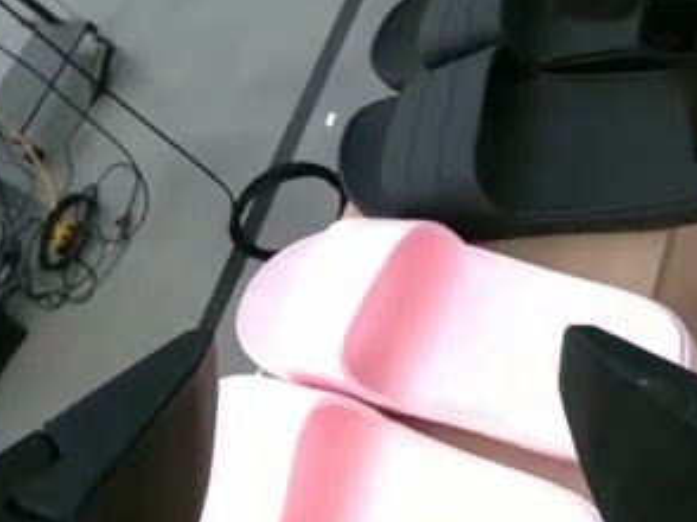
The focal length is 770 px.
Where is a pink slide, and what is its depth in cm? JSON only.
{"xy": [392, 316], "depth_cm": 37.7}
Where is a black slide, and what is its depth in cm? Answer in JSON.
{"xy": [508, 153], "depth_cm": 40.4}
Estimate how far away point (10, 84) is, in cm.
301.4
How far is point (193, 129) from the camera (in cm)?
241.9
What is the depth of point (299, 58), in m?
2.27
